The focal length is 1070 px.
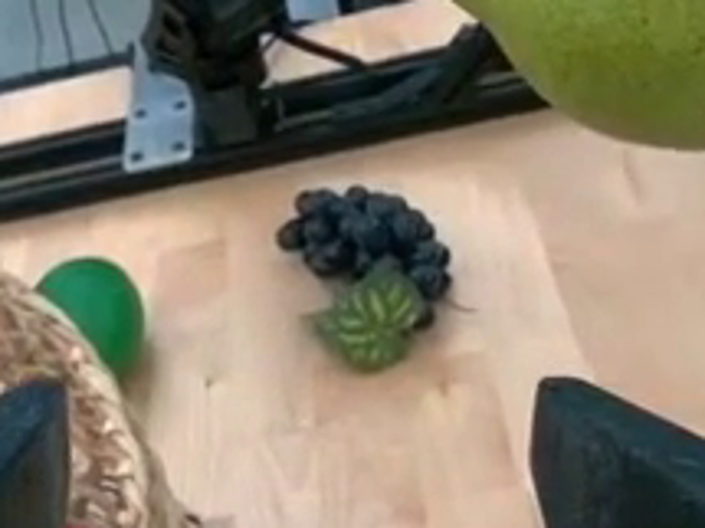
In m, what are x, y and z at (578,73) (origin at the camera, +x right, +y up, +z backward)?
(0.043, 0.037, -0.214)

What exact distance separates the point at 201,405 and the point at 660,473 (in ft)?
1.685

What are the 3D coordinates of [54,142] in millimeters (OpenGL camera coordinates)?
(-225, 92, -777)

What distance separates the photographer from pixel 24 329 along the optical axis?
399 mm

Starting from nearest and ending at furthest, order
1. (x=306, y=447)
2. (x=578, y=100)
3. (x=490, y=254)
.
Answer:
(x=578, y=100) < (x=306, y=447) < (x=490, y=254)

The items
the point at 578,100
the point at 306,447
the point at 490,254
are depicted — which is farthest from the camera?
the point at 490,254

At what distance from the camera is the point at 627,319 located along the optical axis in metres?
0.581

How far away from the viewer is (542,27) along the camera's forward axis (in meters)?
0.211

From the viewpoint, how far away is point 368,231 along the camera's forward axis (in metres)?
0.595

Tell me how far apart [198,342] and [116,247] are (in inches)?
4.63

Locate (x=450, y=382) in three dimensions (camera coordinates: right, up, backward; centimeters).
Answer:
(4.9, -6.1, -56.9)

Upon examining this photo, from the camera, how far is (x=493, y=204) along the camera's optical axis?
2.190ft

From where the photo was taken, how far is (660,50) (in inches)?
8.09

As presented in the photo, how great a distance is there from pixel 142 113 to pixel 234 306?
0.693 feet

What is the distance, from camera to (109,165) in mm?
742

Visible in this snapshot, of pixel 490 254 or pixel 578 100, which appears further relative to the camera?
pixel 490 254

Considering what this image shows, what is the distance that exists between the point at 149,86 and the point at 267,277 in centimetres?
22.3

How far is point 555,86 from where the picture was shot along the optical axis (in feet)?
0.729

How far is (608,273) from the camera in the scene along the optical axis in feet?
1.995

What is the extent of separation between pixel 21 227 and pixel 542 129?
14.28 inches

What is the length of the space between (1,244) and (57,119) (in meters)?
0.142

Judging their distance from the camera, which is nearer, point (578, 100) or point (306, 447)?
point (578, 100)
